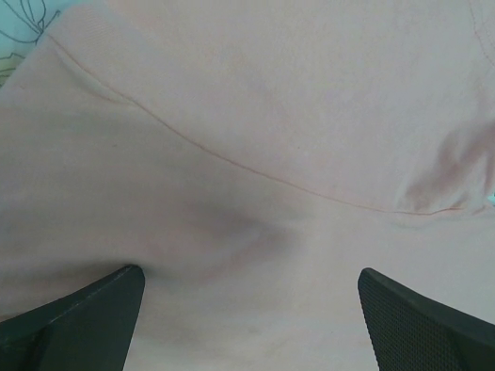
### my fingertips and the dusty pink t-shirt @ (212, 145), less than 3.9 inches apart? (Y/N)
Y

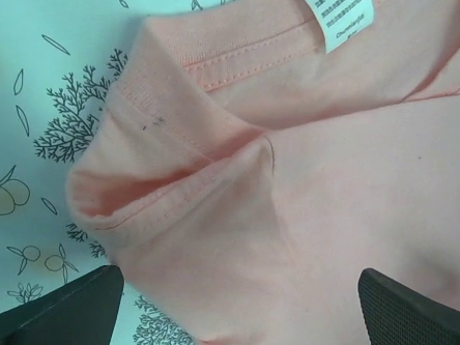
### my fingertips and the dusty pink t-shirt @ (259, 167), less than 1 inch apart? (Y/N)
N

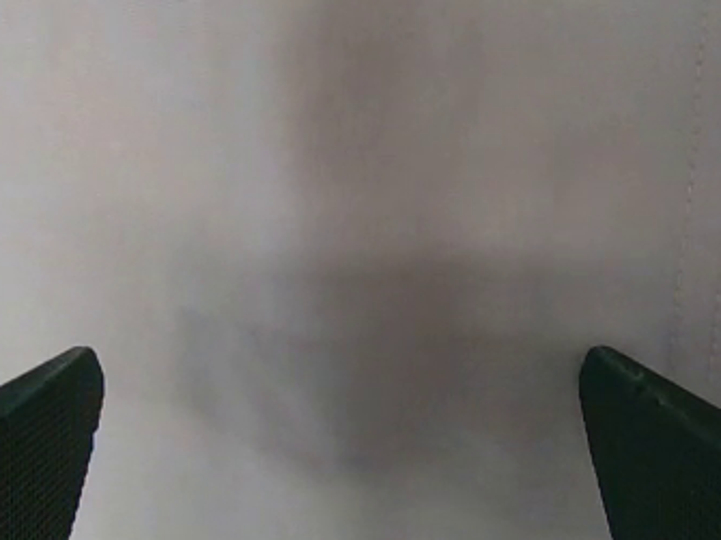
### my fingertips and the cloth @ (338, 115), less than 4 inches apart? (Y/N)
Y

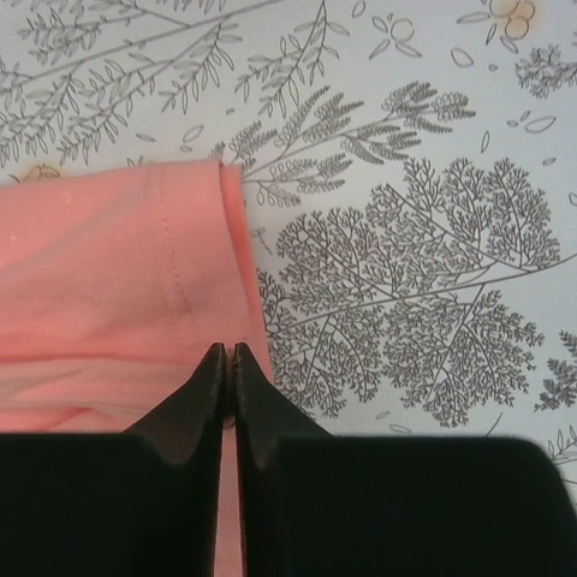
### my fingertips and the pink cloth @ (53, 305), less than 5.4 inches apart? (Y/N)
Y

